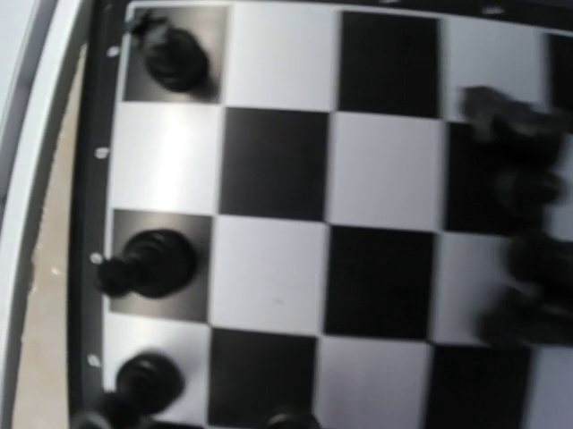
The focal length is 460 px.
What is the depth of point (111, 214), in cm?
13.1
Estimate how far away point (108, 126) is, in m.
0.13
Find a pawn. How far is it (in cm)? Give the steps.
Position in the image: (156, 264)
Edges: (147, 231), (147, 297)
Size in pixels = 297 - 231 = 66 px
Actual size ~ 1.8 cm
Depth = focal length * actual size / size in pixels = 460 * 1.8 / 66 = 12.5 cm
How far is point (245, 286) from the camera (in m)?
0.13
